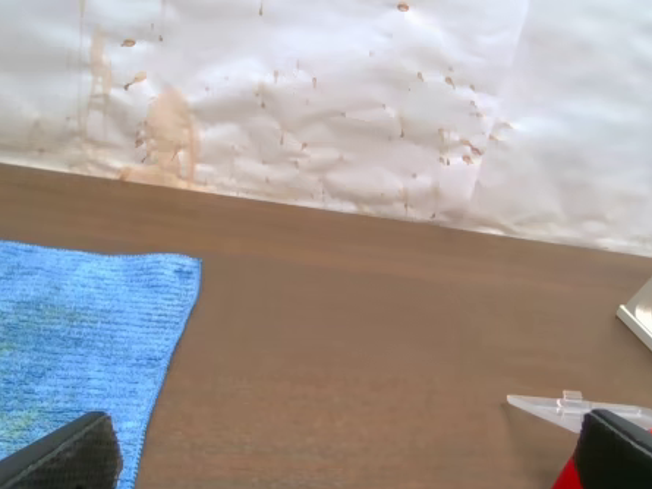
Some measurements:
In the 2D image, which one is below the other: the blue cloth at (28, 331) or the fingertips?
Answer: the fingertips
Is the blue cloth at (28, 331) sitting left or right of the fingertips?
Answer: left
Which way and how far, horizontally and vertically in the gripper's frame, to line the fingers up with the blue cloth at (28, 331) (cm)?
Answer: 23.1 left, 11.7 down
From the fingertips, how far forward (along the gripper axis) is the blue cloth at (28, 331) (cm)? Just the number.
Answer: 19.3
